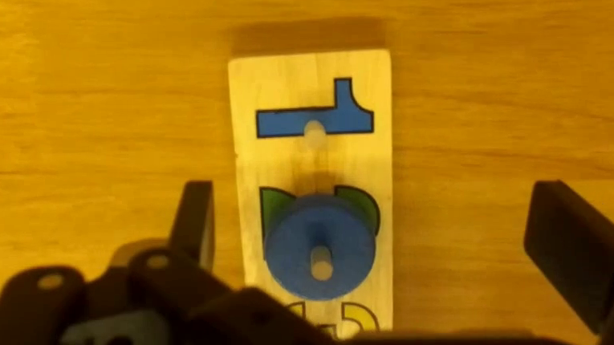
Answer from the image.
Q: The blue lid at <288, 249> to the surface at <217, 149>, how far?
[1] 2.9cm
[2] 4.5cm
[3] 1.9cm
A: 2
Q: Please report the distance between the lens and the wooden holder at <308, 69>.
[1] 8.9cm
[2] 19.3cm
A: 2
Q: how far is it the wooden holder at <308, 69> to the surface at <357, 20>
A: 2.5cm.
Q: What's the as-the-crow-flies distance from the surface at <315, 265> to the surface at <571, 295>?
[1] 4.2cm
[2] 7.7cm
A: 2
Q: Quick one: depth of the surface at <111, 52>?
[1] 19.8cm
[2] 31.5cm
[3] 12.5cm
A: 1
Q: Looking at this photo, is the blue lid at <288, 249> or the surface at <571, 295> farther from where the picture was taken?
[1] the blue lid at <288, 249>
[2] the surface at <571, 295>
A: 1
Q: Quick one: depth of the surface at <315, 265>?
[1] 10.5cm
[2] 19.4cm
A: 2
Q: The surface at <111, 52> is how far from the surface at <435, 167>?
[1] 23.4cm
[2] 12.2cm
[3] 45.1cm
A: 2
